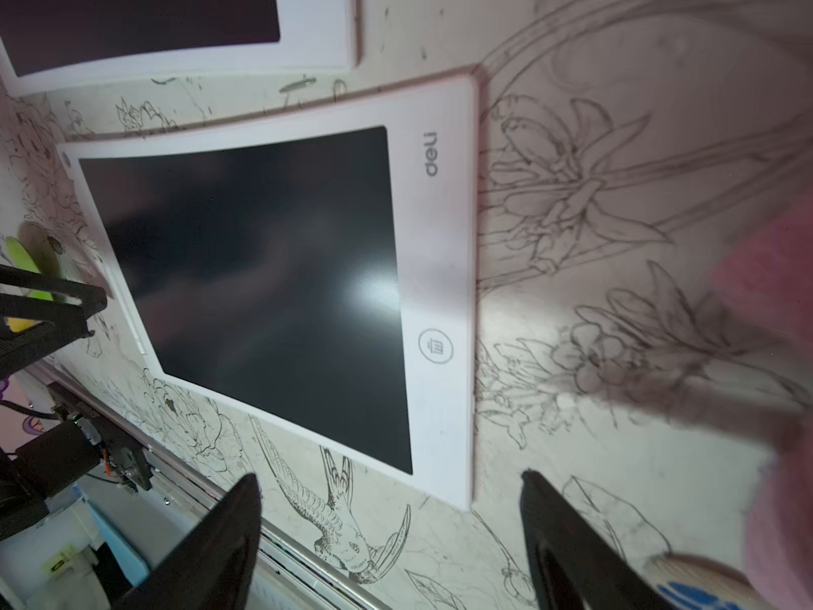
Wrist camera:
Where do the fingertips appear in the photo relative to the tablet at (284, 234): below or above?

Below

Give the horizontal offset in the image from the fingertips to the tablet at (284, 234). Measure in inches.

Left 1.8 inches

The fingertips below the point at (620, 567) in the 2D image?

No

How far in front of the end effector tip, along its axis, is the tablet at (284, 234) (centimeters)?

8.0 centimeters

